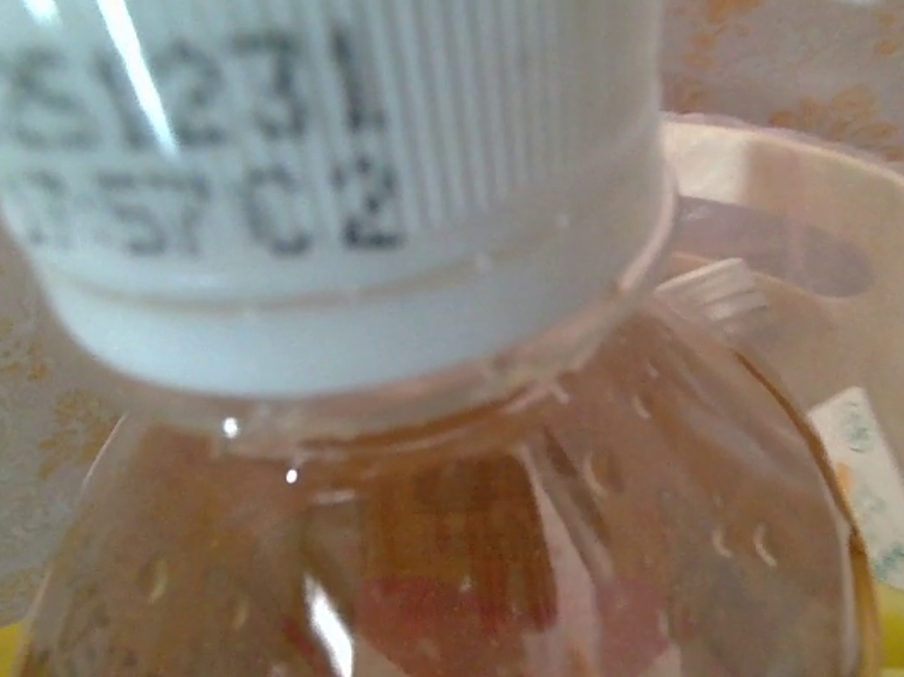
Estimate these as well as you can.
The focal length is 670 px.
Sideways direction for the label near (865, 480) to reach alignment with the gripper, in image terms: left.
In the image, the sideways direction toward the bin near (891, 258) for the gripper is right.
